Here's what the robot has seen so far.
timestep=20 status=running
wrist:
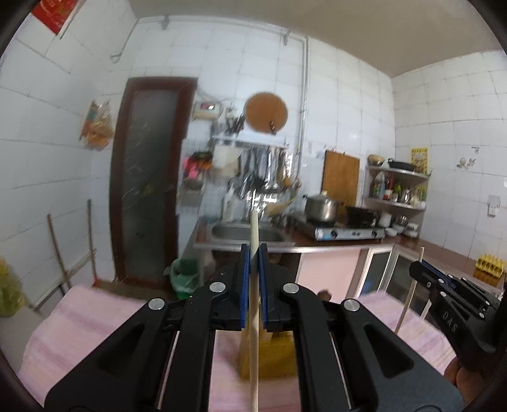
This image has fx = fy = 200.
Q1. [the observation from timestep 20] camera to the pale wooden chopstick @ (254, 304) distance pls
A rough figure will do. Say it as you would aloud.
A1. Eleven centimetres.

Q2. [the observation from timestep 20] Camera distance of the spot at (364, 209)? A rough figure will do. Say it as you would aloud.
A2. One hundred thirty-nine centimetres.

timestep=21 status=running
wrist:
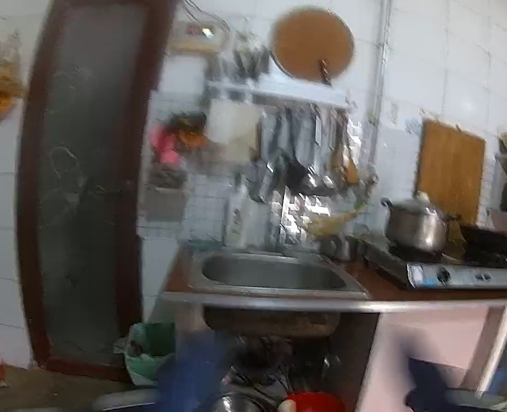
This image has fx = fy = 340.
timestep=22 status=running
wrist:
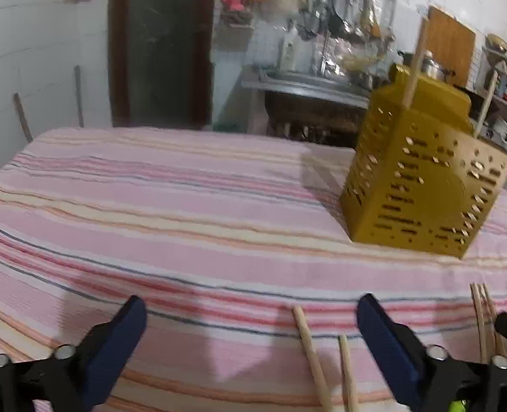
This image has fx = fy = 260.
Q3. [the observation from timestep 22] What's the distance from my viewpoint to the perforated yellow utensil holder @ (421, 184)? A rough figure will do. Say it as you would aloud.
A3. Nineteen centimetres.

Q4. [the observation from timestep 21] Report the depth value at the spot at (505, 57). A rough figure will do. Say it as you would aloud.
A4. One hundred forty-eight centimetres.

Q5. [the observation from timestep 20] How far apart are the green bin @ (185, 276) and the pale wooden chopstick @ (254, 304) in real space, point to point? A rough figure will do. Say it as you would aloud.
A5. One hundred twenty-five centimetres.

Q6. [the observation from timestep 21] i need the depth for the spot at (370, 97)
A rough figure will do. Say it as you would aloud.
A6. One hundred forty-one centimetres.

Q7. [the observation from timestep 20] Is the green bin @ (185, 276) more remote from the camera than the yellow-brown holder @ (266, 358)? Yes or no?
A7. Yes.

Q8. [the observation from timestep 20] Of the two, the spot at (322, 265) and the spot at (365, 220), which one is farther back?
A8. The spot at (365, 220).

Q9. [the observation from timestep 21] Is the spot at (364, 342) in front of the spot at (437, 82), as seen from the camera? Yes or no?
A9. Yes.

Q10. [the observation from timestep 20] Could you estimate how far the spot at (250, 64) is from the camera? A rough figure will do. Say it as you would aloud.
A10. One hundred forty-two centimetres.

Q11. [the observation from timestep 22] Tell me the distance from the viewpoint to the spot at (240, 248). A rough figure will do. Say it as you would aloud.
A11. Twenty-one centimetres.

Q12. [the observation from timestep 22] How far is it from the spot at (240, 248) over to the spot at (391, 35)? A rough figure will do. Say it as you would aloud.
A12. One hundred fifty-six centimetres.

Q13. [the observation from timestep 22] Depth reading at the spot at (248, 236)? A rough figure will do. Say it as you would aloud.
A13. Twenty-two centimetres.

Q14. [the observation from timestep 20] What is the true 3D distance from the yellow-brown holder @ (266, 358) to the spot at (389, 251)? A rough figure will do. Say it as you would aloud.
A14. One hundred fifty-three centimetres.

